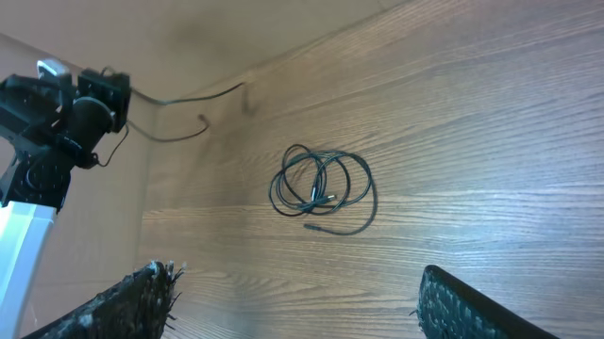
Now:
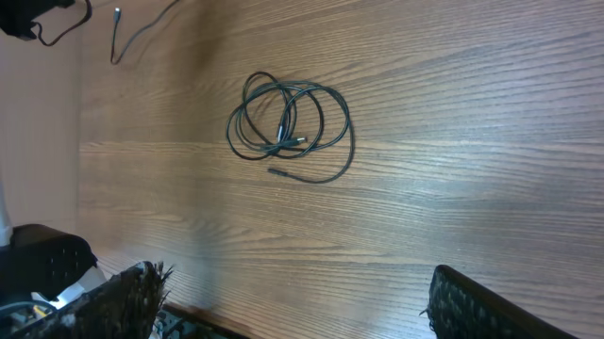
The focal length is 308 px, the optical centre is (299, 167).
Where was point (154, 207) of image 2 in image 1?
[203, 265]
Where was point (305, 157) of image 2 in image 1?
[335, 213]
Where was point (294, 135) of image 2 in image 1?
[326, 194]
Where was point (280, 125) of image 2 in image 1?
[313, 187]
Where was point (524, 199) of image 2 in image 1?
[530, 238]
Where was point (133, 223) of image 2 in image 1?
[183, 282]
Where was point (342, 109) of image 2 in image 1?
[364, 171]
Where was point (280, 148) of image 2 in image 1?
[314, 206]
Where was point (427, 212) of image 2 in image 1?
[445, 255]
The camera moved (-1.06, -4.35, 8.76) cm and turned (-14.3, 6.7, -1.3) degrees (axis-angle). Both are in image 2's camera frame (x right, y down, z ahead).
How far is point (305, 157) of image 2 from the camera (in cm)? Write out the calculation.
In image 1: (335, 213)
Lens distortion: small
Without the rotation = (335, 213) rotated by (14.3, -6.7, 1.3) degrees = (298, 136)
Shift in y = 136 - 157 = -21 px
Pixels from centre = 136 - 167 = -31 px
Depth = (focal length * move down - pixels from centre * move ahead) / shift = (308 * (-4.35) - (-31) * 8.76) / (-21) = (-1339.8 - (-271.56)) / (-21) = -1068.24 / (-21) = 50.9 cm
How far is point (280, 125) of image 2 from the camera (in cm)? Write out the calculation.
In image 1: (313, 187)
Lens distortion: small
Without the rotation = (313, 187) rotated by (14.3, -6.7, 1.3) degrees = (277, 109)
Shift in y = 109 - 125 = -16 px
Pixels from centre = 109 - 167 = -58 px
Depth = (focal length * move down - pixels from centre * move ahead) / shift = (308 * (-4.35) - (-58) * 8.76) / (-16) = (-1339.8 - (-508.08)) / (-16) = -831.72 / (-16) = 52.0 cm
